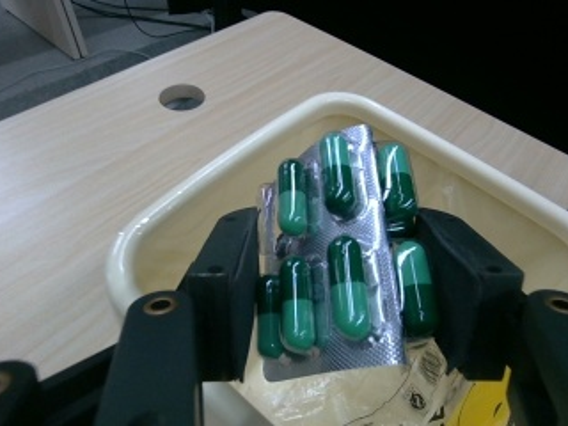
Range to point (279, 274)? Along the camera's viewing axis, point (279, 274) is 3.5 inches out.
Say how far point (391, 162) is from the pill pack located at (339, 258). distance from point (391, 162) to the pill pack located at (339, 258) is roughly 1.3 inches
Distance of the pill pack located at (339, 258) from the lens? From the viewpoint of this photo, the pill pack located at (339, 258) is 3.3 inches away.
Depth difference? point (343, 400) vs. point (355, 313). The difference in camera distance, point (343, 400) minus point (355, 313), is 6.5 inches.
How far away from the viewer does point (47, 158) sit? Relative to the camera, point (47, 158) sits at a depth of 14.2 inches.
